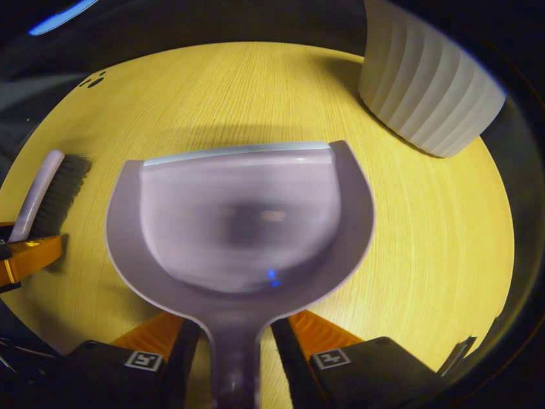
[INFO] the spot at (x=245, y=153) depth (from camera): 15.8 centimeters
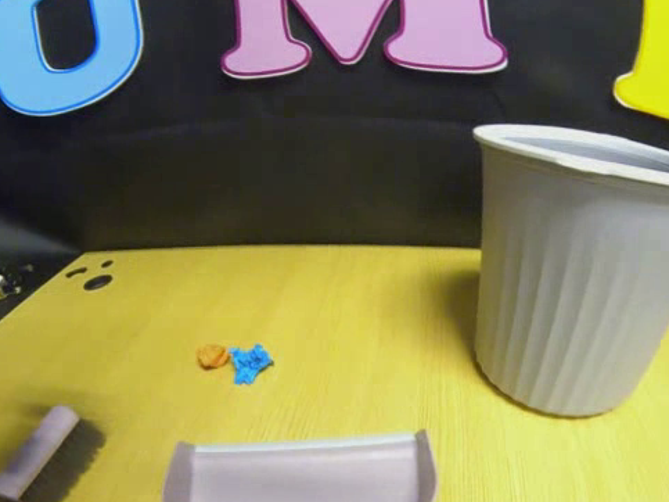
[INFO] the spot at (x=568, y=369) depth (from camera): 30.5 centimeters
